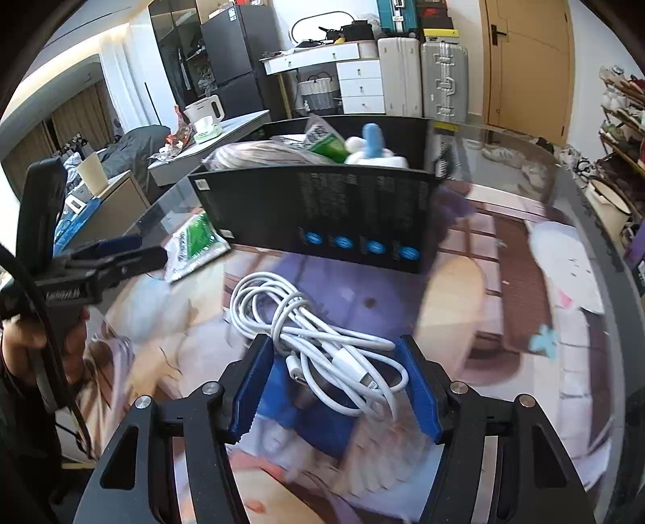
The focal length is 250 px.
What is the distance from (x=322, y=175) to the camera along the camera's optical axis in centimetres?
12.8

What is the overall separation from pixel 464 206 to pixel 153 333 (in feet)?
0.974

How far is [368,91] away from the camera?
152.3cm

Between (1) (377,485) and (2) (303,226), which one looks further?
(2) (303,226)

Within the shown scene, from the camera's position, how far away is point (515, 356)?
11.3 cm

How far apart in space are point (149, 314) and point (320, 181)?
7.21 inches

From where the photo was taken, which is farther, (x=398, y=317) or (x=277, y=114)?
(x=277, y=114)

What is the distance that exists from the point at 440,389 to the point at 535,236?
192 millimetres

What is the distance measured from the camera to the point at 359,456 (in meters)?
0.097

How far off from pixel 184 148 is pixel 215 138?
21.9 centimetres

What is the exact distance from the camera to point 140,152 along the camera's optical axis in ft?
3.967

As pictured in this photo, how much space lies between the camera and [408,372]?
0.302 ft

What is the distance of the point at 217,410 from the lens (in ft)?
0.209

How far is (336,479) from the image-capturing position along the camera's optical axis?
0.090 meters

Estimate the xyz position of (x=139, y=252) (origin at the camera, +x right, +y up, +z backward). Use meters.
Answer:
(-0.144, 0.020, -0.140)

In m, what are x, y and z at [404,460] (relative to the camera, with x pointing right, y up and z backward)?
(0.033, -0.087, -0.092)

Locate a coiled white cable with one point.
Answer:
(319, 343)

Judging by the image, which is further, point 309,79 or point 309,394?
point 309,79

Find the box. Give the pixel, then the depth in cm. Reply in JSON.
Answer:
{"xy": [335, 210], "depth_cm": 14.4}
